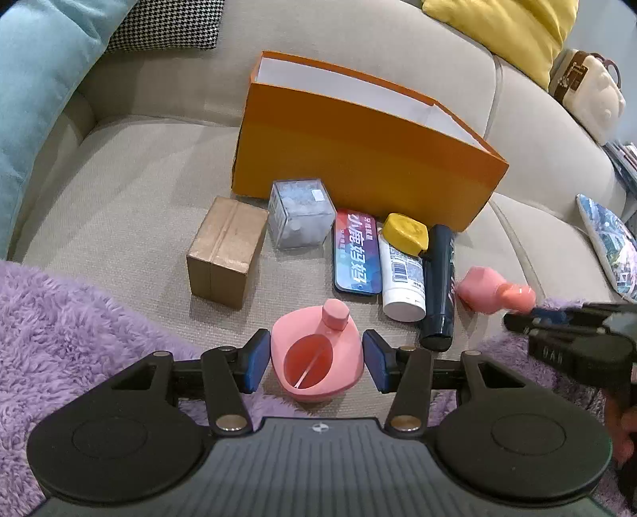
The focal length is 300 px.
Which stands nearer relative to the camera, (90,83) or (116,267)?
(116,267)

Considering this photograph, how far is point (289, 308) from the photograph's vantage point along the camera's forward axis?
22.5 centimetres

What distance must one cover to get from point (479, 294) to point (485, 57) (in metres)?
0.465

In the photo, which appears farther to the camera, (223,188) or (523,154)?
(523,154)

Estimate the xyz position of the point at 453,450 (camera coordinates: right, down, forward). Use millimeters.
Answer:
(28, 39, 47)

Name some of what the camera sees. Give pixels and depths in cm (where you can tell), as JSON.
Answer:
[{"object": "pink bottle", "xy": [316, 358], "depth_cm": 14.0}, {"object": "brown cardboard box", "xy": [226, 250], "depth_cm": 17.9}, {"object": "clear cube", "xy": [301, 212]}, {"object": "patterned cushion", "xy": [609, 247]}, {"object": "blue-red pack", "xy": [354, 250], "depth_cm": 25.6}, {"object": "open orange box", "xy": [358, 146], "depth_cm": 23.8}]

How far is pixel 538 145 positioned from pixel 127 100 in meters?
0.792

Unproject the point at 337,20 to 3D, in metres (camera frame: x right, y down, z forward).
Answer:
(0.030, -0.351, 0.327)

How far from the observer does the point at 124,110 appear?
1.114 ft

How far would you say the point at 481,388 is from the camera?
0.219 ft

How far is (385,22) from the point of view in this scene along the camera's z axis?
0.338m

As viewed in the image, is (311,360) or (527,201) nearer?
(311,360)

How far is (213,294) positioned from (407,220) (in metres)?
0.195

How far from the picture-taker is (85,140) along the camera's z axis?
285 millimetres

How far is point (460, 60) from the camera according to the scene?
15.08 inches

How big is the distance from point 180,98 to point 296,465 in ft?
1.488

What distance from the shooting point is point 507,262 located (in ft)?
1.184

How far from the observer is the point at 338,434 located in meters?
0.057
